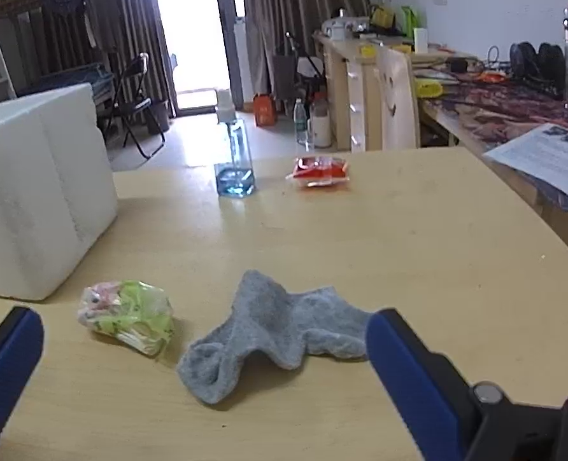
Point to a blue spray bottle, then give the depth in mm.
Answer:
[235, 160], 441 mm

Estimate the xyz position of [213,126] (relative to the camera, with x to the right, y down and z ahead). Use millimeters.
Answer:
(-625, -939, 3385)

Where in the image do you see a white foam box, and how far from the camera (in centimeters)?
(18, 189), 25.3 centimeters

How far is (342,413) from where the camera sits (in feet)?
0.689

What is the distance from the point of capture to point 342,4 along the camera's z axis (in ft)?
10.177

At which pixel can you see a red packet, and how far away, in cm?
(321, 171), 44.4 cm

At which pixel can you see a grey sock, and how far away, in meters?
[270, 338], 0.225 meters

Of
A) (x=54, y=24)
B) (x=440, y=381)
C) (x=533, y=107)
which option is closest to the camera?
(x=440, y=381)

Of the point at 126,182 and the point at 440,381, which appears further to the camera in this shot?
the point at 126,182

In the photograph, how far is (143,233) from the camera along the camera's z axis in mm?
398

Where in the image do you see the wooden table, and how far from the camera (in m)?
(395, 249), 0.347 m

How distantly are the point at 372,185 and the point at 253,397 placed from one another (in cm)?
30.7

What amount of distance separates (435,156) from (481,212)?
15.9 cm

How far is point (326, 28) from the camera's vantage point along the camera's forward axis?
2673 mm

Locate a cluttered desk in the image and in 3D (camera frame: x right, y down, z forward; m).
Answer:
(479, 110), at (0.419, -0.233, 0.713)

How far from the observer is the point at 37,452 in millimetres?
173

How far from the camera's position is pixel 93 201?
0.372 meters

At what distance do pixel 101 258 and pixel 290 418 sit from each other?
0.820 feet

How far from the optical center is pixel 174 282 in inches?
12.71

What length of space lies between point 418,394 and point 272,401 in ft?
0.497

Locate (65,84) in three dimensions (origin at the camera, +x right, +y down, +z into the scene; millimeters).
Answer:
(-1878, -1278, 2851)

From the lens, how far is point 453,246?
0.343 meters

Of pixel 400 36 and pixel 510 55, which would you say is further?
pixel 400 36
